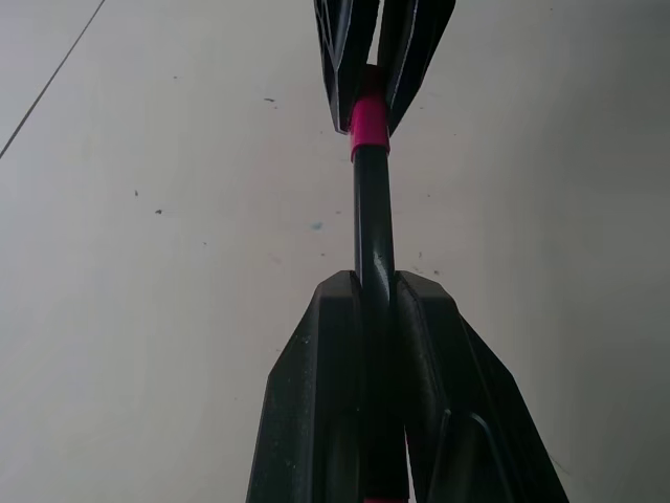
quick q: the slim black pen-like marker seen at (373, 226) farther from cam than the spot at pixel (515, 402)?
yes
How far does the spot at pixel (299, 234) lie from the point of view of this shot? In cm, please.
about 17.7 centimetres
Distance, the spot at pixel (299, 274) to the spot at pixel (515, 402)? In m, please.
about 0.114 metres
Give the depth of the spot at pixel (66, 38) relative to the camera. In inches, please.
about 12.3 inches
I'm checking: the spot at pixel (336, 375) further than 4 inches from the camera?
no
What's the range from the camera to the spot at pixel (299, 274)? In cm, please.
about 16.7 centimetres
